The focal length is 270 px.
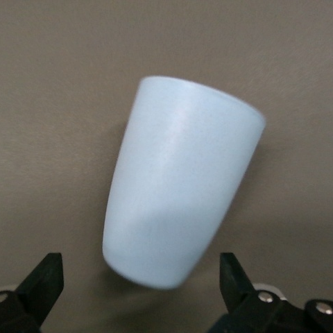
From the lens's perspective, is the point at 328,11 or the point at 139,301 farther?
the point at 328,11

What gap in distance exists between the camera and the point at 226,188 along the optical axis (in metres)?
0.138

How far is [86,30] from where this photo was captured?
0.199 metres

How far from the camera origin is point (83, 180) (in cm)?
19.0

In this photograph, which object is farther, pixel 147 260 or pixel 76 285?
pixel 76 285

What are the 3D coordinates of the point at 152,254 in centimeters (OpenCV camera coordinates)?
(-0.7, 4.5, 13.7)

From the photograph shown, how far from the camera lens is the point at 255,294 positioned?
110mm

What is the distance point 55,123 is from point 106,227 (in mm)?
91

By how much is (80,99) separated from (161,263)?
0.423 feet

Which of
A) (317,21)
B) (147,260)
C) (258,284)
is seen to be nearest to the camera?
(147,260)

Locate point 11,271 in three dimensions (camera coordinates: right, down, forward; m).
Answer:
(-0.109, 0.074, 0.182)

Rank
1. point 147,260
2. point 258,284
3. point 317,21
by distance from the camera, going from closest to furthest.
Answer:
point 147,260 → point 258,284 → point 317,21

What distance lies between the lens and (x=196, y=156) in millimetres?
127

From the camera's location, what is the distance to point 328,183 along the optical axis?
0.194 metres

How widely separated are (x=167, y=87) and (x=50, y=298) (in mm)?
120

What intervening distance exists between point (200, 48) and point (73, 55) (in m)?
0.095

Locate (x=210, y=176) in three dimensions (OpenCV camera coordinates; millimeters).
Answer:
(21, 5, 131)

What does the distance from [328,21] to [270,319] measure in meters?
0.213

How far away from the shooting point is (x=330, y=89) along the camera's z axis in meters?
0.200

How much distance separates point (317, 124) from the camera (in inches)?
7.78

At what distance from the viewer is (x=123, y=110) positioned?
195mm

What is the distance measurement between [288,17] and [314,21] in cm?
1.9

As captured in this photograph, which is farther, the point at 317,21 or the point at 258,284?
the point at 317,21
